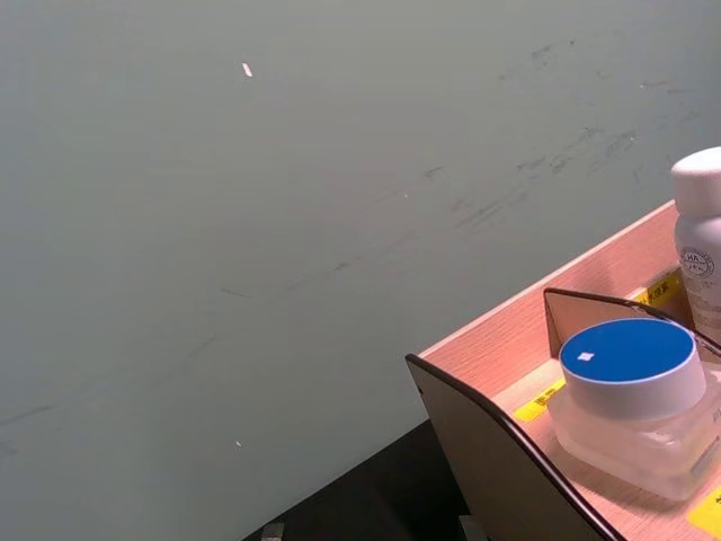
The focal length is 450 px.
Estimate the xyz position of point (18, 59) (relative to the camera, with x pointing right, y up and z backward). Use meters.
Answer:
(-0.228, 0.136, -0.292)

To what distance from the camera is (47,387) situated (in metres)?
0.34

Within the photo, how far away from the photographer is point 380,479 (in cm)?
38.4

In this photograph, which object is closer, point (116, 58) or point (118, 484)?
point (116, 58)

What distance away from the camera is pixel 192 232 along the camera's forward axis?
351 mm

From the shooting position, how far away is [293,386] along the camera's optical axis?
0.41m

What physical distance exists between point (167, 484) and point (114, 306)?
0.17m

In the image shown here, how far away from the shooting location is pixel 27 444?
340 mm

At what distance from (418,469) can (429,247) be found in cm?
19.8

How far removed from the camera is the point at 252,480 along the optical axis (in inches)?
16.07

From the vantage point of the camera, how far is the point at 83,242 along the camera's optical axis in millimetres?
326

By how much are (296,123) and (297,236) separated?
0.304 ft

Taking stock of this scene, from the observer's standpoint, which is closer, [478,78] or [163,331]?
[163,331]

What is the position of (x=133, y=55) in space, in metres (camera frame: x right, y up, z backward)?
(-0.163, 0.148, -0.314)

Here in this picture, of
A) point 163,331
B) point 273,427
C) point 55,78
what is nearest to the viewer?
point 55,78

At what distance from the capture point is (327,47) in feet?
1.17

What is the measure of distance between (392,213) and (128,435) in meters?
0.29

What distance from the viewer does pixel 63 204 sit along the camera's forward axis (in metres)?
0.32

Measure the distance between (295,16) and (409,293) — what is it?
0.26m

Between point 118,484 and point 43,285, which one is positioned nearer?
point 43,285

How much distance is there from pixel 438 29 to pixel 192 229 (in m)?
0.27

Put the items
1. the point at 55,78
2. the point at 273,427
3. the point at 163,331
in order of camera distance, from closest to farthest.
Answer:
1. the point at 55,78
2. the point at 163,331
3. the point at 273,427

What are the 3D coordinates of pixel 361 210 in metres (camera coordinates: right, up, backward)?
(-0.001, 0.048, -0.395)
